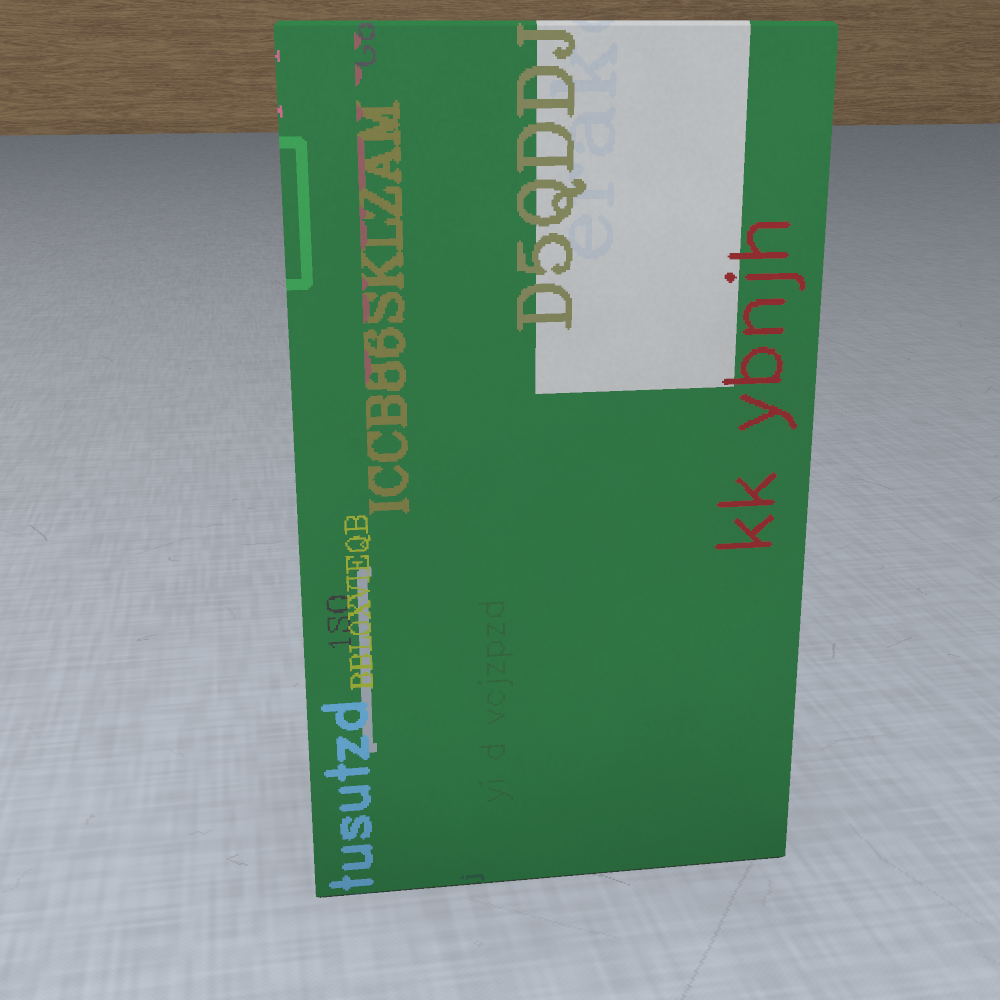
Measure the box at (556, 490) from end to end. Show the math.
Physical span: about 15.6 cm
Endpoints: (556, 21), (556, 876)
Span in pixels = 876 - 21 = 855 px
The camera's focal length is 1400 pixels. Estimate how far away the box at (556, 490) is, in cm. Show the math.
Distance from the camera = focal length * physical span / span in pixels = 1400 * 15.6 / 855 = 25.5 cm
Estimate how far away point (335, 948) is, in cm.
25.0
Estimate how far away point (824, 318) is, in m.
0.865
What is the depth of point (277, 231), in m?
1.326
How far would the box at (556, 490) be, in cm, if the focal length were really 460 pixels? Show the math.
Distance from the camera = focal length * physical span / span in pixels = 460 * 15.6 / 855 = 8.4 cm
